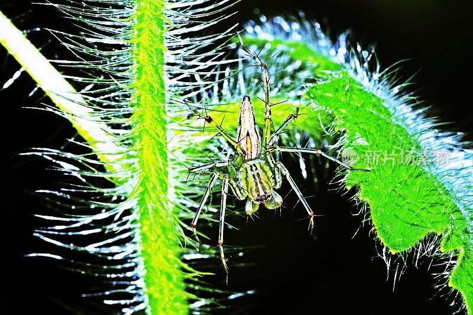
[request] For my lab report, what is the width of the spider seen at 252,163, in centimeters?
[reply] roughly 1.4 cm
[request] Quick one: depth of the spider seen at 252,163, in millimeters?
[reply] roughly 63 mm
